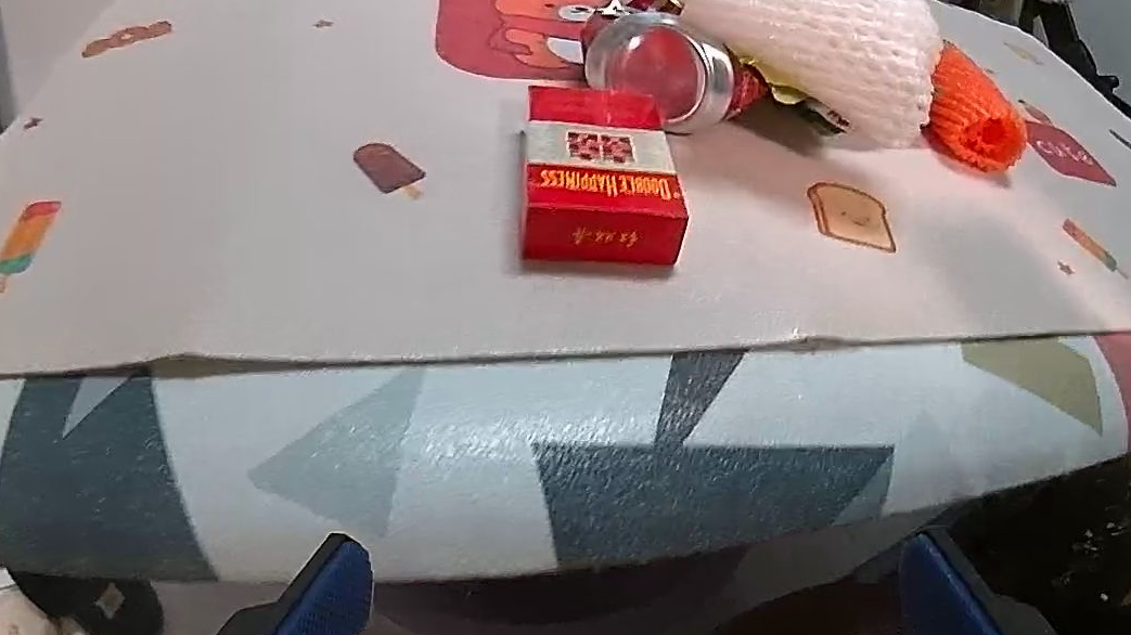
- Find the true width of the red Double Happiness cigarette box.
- ~55 mm.
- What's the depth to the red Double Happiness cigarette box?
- ~230 mm.
